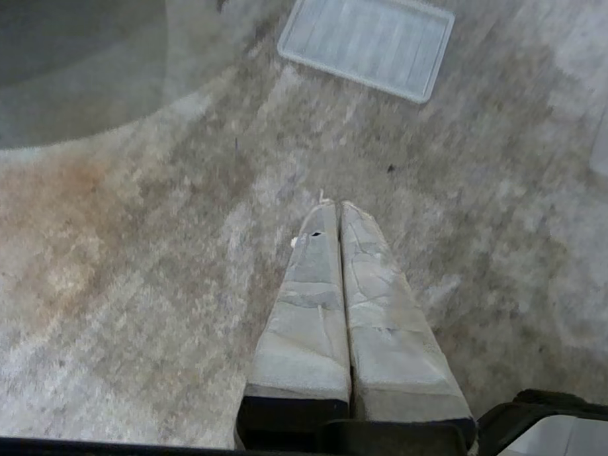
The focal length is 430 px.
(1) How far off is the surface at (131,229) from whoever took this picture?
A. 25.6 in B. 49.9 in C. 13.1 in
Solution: A.
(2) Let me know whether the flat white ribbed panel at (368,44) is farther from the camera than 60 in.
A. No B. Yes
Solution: A.
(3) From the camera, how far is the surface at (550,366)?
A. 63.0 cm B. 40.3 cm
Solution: A.
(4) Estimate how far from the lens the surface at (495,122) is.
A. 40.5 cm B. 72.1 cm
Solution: B.
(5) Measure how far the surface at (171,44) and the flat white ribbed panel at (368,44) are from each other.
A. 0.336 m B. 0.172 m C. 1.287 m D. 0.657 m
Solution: A.
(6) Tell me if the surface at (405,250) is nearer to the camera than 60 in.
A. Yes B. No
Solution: A.
